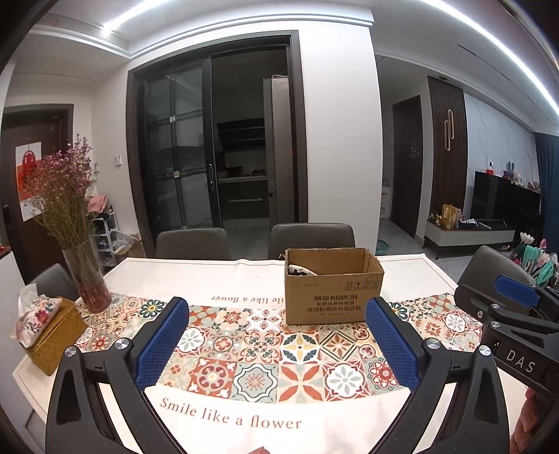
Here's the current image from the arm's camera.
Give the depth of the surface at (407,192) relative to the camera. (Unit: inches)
about 115.6in
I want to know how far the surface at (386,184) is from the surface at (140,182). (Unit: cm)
about 383.1cm
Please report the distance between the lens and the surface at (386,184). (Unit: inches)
about 139.6in
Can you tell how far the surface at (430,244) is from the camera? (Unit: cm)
about 232.6cm
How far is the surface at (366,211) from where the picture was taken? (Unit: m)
about 1.609m
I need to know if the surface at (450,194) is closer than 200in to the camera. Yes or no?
yes
